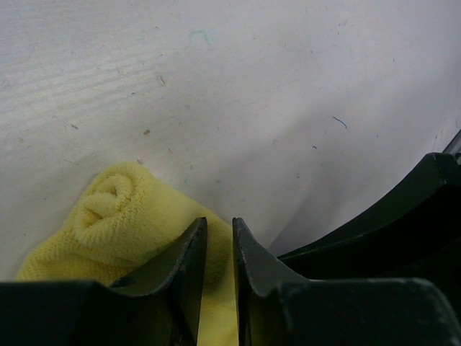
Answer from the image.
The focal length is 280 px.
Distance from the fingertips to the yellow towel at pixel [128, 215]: 5 centimeters.
